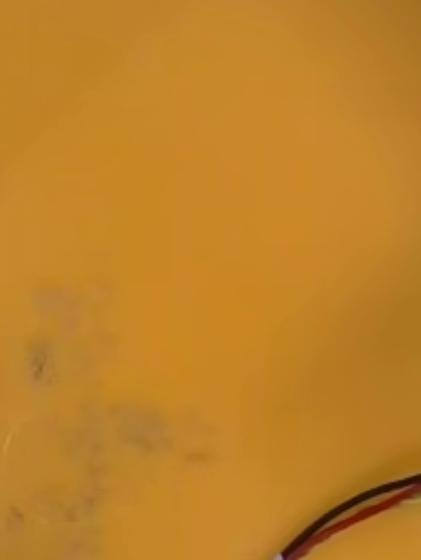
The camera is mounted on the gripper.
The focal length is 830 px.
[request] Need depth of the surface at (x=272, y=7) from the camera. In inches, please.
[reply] ~6.9 inches
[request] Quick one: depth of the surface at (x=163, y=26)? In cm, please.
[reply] ~17.3 centimetres
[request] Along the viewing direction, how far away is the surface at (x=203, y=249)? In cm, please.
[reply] ~18.1 centimetres
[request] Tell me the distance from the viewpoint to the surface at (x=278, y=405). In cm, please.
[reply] ~18.9 centimetres
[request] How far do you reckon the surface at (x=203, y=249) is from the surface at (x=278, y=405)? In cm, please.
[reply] ~4.0 centimetres
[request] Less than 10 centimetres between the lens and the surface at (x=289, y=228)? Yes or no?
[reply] No
